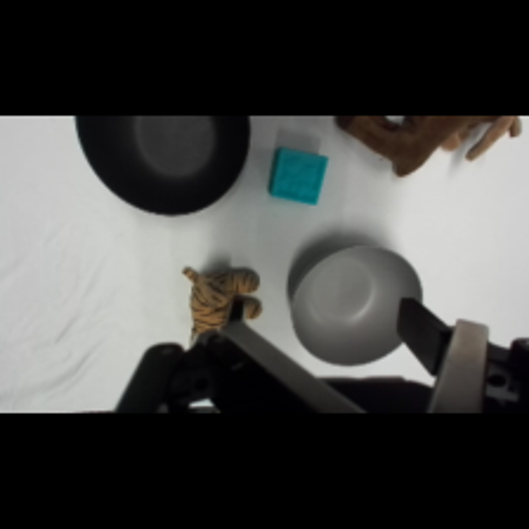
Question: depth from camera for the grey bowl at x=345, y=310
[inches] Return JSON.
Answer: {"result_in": 17.2}

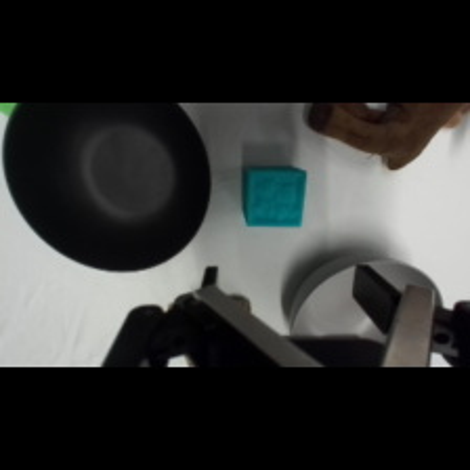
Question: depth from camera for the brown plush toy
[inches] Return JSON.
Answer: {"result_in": 9.6}

